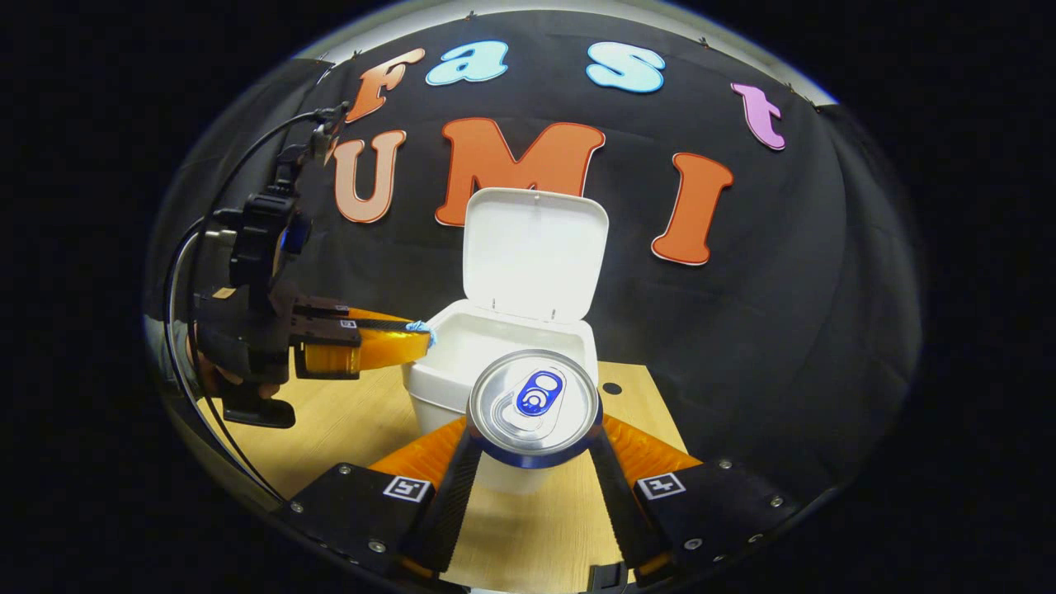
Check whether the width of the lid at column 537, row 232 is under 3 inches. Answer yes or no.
No.
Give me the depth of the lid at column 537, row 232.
0.323 metres.
